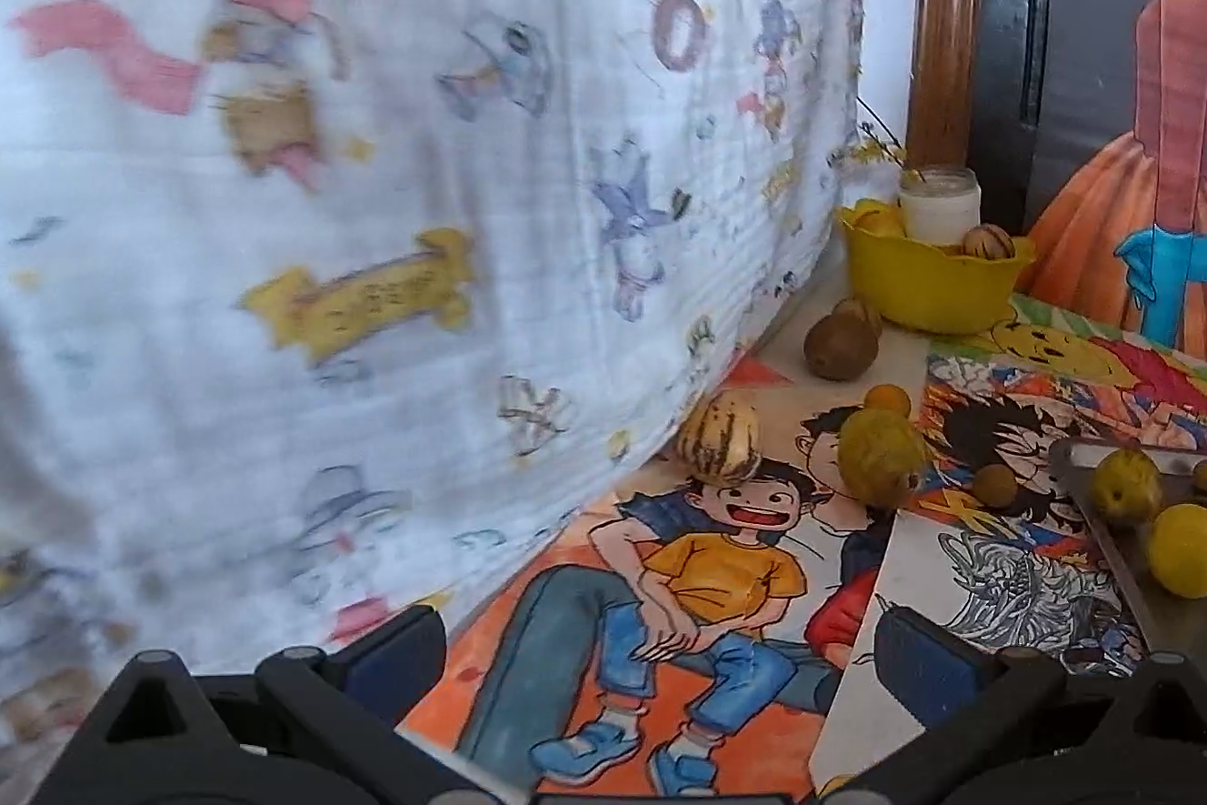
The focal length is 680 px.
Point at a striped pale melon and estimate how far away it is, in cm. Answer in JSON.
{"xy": [718, 444], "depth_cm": 35.9}
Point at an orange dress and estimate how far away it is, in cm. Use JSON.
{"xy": [1201, 180], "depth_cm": 69.7}
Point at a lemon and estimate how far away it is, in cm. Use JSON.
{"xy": [1191, 549], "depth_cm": 29.1}
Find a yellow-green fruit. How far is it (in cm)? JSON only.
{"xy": [882, 458], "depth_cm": 35.1}
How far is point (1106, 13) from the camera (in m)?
0.65
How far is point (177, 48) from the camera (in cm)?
8.7
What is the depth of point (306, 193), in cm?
12.7
